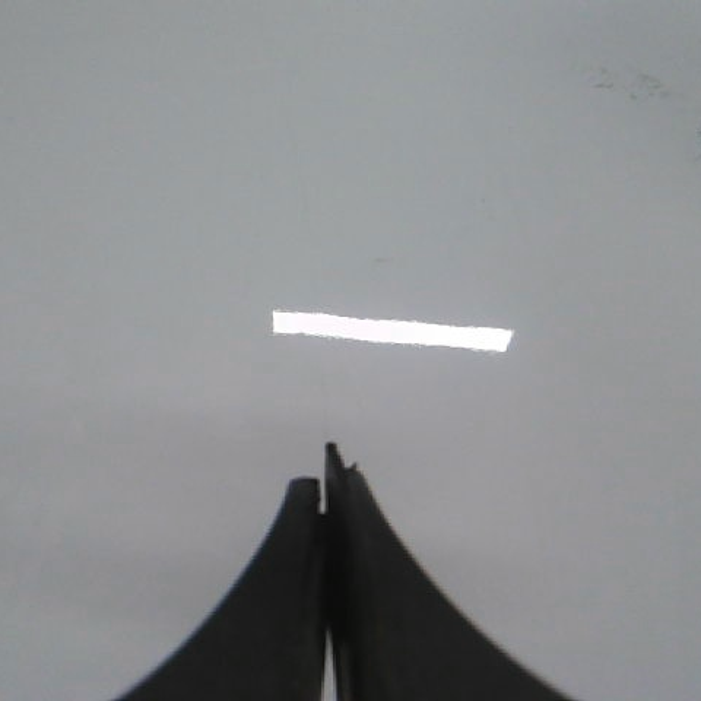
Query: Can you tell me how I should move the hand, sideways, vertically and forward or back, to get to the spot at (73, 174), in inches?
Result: left 4.6 inches; up 0.9 inches; forward 9.3 inches
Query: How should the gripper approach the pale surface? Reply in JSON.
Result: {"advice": "Approach slowly and touch lightly so the fingertips don't scratch it"}
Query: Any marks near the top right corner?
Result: Yes, there are a few faint dark smudges on the pale grey surface.
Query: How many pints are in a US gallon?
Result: 8 pints
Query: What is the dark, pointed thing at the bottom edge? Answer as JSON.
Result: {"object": "gripper fingers"}
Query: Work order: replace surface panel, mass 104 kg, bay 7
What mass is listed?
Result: 104 kg
